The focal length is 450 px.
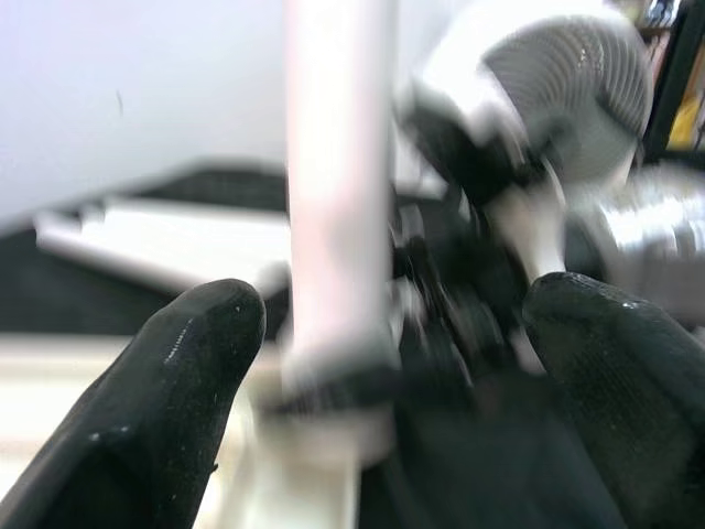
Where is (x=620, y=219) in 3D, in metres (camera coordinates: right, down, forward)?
(0.103, -0.017, 0.173)

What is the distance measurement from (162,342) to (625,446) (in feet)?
0.239

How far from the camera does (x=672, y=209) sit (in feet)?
0.564

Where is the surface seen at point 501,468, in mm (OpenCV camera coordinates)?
(68, 97, 209)

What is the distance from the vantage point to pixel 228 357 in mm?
79

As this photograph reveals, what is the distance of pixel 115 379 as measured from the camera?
0.200 feet

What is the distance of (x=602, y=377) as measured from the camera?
74mm

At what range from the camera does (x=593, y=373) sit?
0.251 feet

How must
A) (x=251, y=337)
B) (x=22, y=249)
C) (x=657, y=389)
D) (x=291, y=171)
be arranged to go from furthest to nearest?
(x=22, y=249) > (x=291, y=171) > (x=251, y=337) > (x=657, y=389)

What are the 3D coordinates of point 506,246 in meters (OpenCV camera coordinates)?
(0.058, -0.006, 0.173)

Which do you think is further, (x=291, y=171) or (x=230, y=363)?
(x=291, y=171)

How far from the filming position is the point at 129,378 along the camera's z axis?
0.199 feet

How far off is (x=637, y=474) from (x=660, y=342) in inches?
0.79

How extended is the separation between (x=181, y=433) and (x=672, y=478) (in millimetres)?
68

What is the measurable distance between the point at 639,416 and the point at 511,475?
6.39 inches

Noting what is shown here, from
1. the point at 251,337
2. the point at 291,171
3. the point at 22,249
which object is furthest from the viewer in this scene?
the point at 22,249

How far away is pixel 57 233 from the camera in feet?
1.556

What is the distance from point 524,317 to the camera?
0.331ft

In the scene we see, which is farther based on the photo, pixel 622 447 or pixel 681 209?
pixel 681 209

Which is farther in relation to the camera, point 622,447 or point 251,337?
point 251,337

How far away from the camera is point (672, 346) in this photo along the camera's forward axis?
2.55 inches
